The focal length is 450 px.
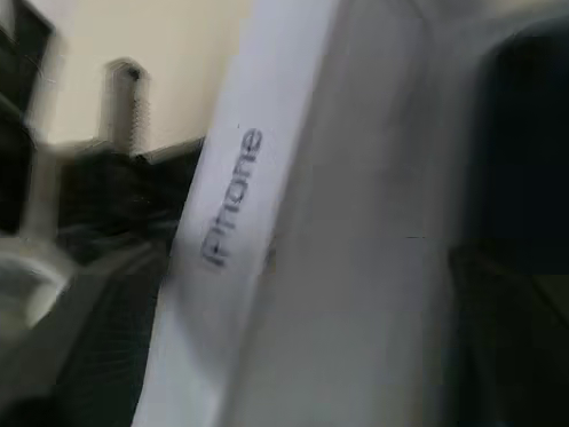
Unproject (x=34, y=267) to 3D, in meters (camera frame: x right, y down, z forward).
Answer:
(-0.087, 0.019, 0.153)

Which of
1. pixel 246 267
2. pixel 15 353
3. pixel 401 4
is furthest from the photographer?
pixel 401 4

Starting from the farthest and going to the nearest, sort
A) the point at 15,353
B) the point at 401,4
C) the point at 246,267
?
the point at 401,4, the point at 246,267, the point at 15,353

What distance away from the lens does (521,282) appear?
7.8 centimetres

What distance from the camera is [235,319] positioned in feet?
0.281

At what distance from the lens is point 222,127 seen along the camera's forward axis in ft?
0.326

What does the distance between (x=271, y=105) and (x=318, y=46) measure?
0.016 meters

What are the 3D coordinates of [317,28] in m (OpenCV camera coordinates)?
(0.007, -0.039, 0.095)

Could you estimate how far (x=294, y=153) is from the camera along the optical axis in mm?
88

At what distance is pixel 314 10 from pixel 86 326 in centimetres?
7.7

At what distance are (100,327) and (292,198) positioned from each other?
4.3 centimetres

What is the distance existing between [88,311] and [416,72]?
113mm

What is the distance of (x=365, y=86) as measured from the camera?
0.110 metres

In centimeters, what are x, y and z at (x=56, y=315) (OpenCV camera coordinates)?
(-3.3, 1.5, 6.4)

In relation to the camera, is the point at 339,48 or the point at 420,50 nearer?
the point at 339,48

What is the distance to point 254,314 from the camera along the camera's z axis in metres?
0.085

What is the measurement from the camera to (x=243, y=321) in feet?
0.278

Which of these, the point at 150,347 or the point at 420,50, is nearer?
the point at 150,347

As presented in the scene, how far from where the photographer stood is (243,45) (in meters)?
0.103

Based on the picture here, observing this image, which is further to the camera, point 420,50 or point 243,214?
point 420,50

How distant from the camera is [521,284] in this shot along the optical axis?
0.078m

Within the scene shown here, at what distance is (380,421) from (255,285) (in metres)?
0.083

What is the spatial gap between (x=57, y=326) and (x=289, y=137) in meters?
0.053
